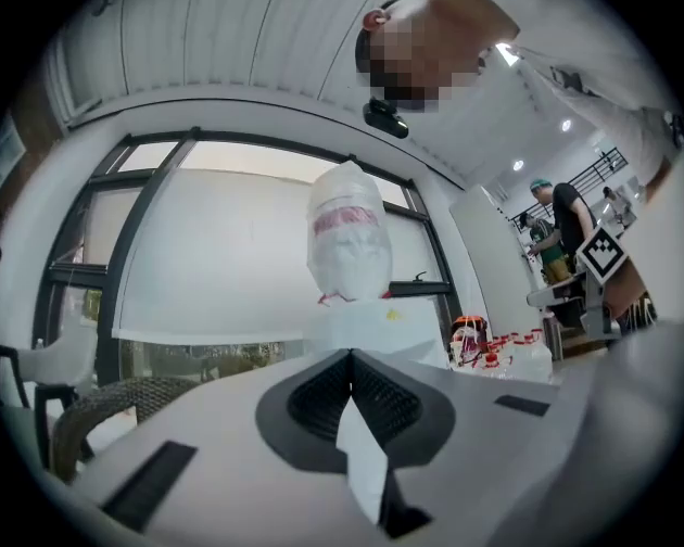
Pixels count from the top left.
Of the surface at (280, 227) and the surface at (329, 301), the one sitting further away is the surface at (280, 227).
The camera is separated from the surface at (404, 325) by 0.325 metres.
The surface at (473, 315) appears at a camera distance of 1.214 metres.
The distance from the camera to the surface at (235, 180) is 1.030 metres.
The range from the camera to the surface at (364, 342) is 0.279 metres.
The z-distance from the camera to the surface at (491, 221) is 1.101 metres.
